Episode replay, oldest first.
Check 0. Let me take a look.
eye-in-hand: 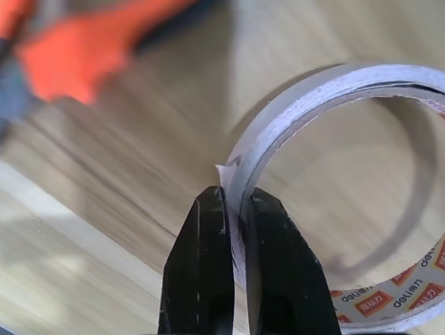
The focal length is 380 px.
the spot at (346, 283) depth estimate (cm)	15.3
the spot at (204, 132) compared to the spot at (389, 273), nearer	spot at (204, 132)
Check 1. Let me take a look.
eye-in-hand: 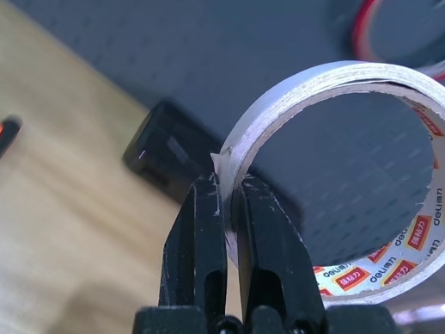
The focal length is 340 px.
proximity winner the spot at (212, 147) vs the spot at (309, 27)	spot at (309, 27)
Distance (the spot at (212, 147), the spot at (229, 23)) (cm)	11.1
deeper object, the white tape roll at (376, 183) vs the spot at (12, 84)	white tape roll at (376, 183)
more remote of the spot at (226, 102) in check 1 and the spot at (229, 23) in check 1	spot at (226, 102) in check 1
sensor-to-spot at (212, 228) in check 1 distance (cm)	9.1
